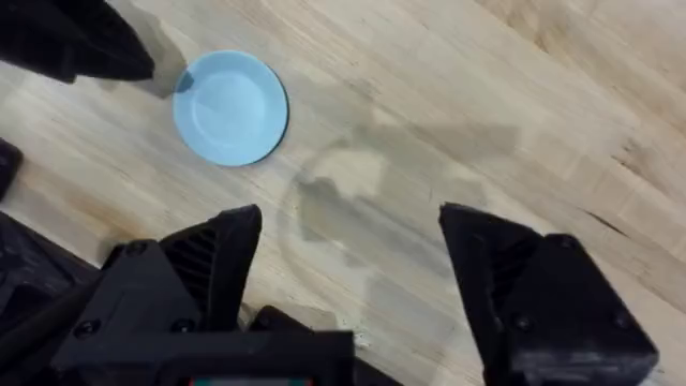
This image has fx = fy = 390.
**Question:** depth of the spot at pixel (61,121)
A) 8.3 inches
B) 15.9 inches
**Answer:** B

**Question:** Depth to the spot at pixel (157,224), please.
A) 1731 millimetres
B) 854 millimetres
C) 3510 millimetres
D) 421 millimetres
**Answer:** D

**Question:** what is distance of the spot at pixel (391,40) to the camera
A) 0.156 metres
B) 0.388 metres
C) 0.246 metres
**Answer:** B

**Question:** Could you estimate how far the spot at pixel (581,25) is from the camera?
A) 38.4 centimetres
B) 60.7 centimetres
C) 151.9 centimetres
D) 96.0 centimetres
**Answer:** A

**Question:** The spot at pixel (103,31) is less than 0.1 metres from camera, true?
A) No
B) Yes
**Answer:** A

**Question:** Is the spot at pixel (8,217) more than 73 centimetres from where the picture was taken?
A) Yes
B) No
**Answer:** B

